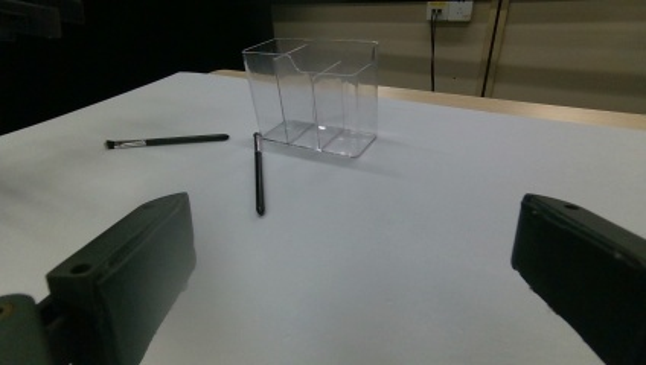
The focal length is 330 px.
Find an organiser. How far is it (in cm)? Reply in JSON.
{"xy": [310, 75], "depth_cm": 30.4}
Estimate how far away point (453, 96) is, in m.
0.501
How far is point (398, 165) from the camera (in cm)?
31.7
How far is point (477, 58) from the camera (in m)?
1.352
